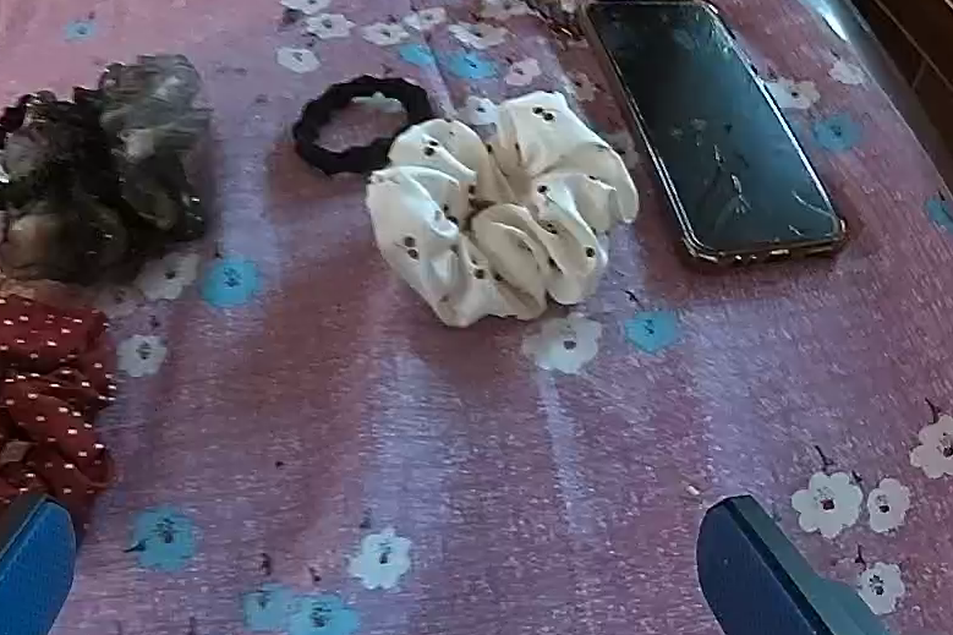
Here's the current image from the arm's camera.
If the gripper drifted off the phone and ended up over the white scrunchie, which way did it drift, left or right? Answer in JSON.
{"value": "left"}

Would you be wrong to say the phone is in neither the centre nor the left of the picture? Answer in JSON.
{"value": "no"}

